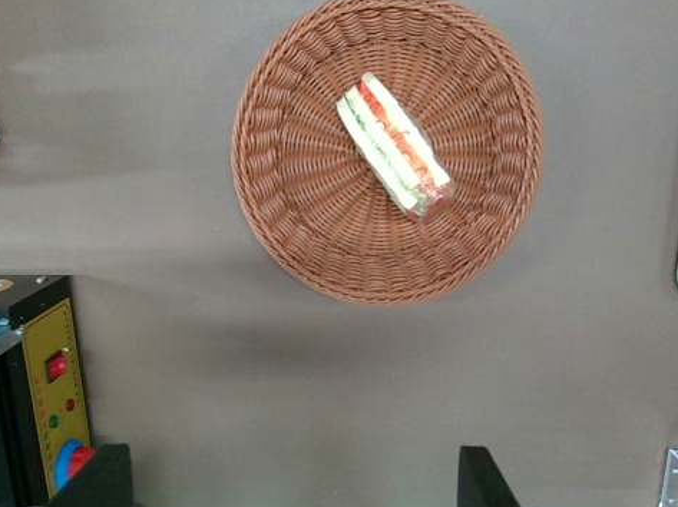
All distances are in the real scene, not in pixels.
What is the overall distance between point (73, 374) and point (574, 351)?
1.864 feet

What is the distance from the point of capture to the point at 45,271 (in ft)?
2.044

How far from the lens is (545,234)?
598 mm

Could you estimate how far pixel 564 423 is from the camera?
0.650 metres

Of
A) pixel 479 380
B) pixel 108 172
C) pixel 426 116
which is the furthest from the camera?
pixel 479 380

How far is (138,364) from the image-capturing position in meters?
0.647

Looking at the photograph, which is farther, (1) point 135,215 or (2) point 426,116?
(1) point 135,215

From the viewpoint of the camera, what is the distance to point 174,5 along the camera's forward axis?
21.89 inches

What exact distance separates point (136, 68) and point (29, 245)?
0.761 feet

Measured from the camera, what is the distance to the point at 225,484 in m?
0.682

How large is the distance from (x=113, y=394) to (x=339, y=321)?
28.6cm

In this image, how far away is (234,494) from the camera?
685mm

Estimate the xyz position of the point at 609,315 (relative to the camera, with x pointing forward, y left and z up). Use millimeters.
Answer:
(617, -304, -70)

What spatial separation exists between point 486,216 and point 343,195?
148mm

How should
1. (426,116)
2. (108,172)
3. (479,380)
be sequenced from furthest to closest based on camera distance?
1. (479,380)
2. (108,172)
3. (426,116)

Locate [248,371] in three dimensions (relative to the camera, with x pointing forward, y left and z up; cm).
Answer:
(64.5, 10.6, -13.9)

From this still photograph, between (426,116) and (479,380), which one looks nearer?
(426,116)

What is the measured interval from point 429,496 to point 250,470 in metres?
0.225

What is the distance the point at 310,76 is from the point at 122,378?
0.407m

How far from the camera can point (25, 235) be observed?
61.4 cm

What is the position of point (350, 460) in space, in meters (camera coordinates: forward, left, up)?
(0.669, -0.014, -0.254)

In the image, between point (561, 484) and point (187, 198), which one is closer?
point (187, 198)

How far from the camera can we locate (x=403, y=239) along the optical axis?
1.943 feet
